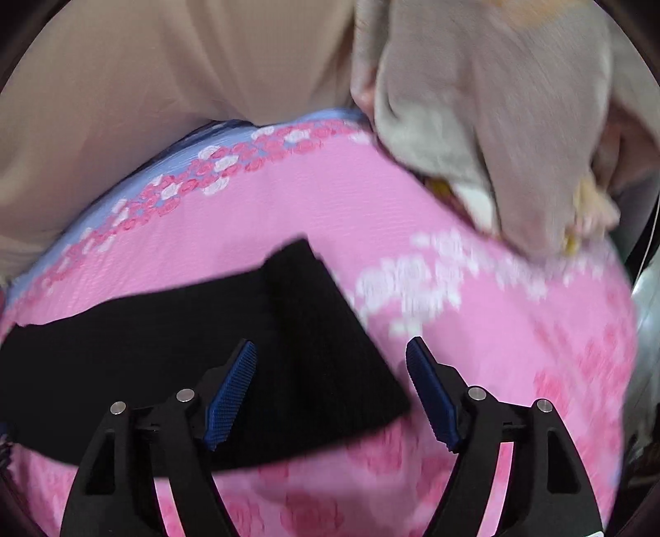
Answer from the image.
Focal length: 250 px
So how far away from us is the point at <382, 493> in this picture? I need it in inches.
3.8 inches

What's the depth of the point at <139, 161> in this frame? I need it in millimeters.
331 millimeters

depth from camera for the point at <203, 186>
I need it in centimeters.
29.6 centimeters

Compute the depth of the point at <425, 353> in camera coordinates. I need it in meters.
0.100 meters

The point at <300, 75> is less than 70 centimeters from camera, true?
yes

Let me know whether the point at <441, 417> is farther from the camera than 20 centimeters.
no

